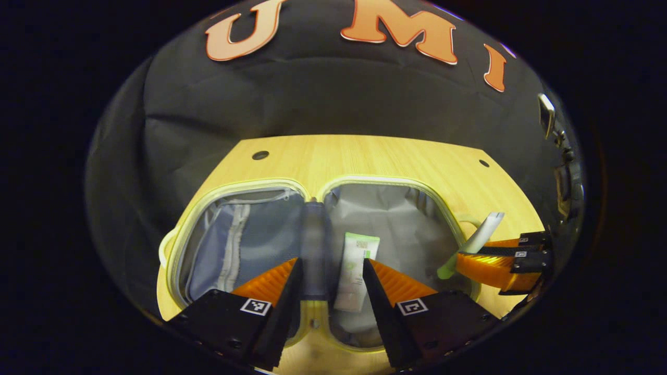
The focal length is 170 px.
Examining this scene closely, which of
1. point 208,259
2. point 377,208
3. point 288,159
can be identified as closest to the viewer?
point 208,259

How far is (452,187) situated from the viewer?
0.381 metres

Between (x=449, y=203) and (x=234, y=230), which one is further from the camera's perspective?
(x=449, y=203)

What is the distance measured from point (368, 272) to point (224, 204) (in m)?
0.304

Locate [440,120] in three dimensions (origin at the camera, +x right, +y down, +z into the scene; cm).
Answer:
(40.2, -29.9, 47.9)

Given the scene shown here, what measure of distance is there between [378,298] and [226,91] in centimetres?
65.6

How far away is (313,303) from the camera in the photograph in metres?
0.136

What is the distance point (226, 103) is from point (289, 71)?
25.6 centimetres

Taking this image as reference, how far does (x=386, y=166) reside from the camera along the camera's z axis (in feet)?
1.471

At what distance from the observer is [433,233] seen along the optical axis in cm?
25.4

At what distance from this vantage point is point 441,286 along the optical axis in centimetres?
18.1

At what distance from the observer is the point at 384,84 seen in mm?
387

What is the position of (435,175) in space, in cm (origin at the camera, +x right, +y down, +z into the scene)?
(30.1, -5.2, 42.2)

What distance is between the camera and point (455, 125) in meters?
0.482

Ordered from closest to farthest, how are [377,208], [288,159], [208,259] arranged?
[208,259] → [377,208] → [288,159]

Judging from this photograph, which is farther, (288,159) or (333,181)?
(288,159)

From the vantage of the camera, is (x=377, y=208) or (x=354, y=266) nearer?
(x=354, y=266)

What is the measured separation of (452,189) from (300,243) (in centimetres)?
41.7

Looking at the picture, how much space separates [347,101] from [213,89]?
1.525 ft

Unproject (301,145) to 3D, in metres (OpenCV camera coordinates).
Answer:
(-0.109, -0.177, 0.551)

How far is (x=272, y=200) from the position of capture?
0.304 meters

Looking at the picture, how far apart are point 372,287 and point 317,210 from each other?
162mm

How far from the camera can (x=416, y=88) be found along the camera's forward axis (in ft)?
1.255
